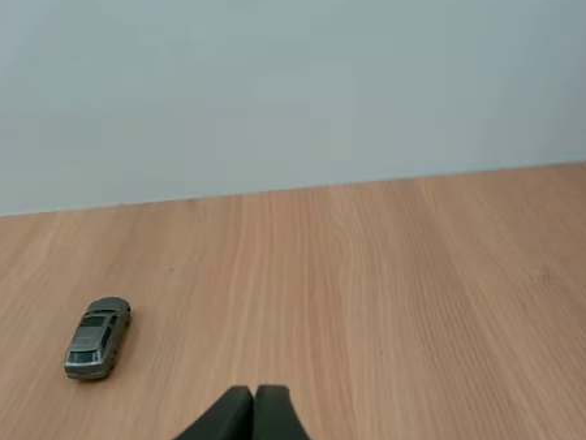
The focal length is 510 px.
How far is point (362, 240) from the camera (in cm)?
39.7
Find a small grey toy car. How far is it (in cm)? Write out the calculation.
Pixel: (91, 358)
Opposite edges: (75, 331), (120, 346)
Apparent span = sqrt((120 - 75)**2 + (346 - 331)**2) = 47 px
True span ~ 2.7 cm
Depth = focal length * true span / apparent span = 510 * 2.7 / 47 = 29.3 cm
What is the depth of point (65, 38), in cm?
39.8
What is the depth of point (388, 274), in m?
0.356
